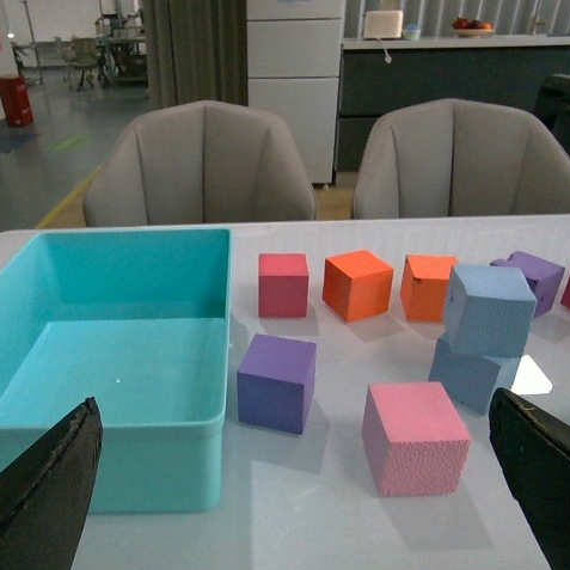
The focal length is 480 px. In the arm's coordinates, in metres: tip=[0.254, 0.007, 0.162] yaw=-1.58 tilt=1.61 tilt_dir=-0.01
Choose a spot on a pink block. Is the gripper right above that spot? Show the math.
Pink block: pixel (415, 437)
Where the gripper would land: below the image
Offset right in the image ≈ 0.119 m
Offset up in the image ≈ 0.168 m
Image right, in the arm's axes = (cos(yaw), sin(yaw)) = (cos(-1.58), sin(-1.58)) = (-0.009, -1.000)
Image up, in the arm's axes = (-sin(yaw), cos(yaw)) = (1.000, -0.009)
Move = offset right × image right + offset up × image up = 0.119 × (-0.009, -1.000) + 0.168 × (1.000, -0.009) = (0.167, -0.121) m
New position = tip + move = (0.254, 0.007) + (0.167, -0.121) = (0.421, -0.114) m
Length of the move = √(0.167² + (-0.121)²) = 0.206 m
Lined up (within 0.02 m)? 0.206 ≥ 0.02, so no
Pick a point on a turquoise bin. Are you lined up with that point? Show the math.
Turquoise bin: pixel (48, 412)
Where the gripper would land: below the image
Offset right in the image ≈ -0.183 m
Offset up in the image ≈ 0.265 m
Image right, in the arm's axes = (cos(yaw), sin(yaw)) = (cos(-1.58), sin(-1.58)) = (-0.009, -1.000)
Image up, in the arm's axes = (-sin(yaw), cos(yaw)) = (1.000, -0.009)
Move = offset right × image right + offset up × image up = -0.183 × (-0.009, -1.000) + 0.265 × (1.000, -0.009) = (0.267, 0.181) m
New position = tip + move = (0.254, 0.007) + (0.267, 0.181) = (0.521, 0.188) m
Length of the move = √(0.267² + 0.181²) = 0.323 m
Lined up (within 0.02 m)? 0.323 ≥ 0.02, so no
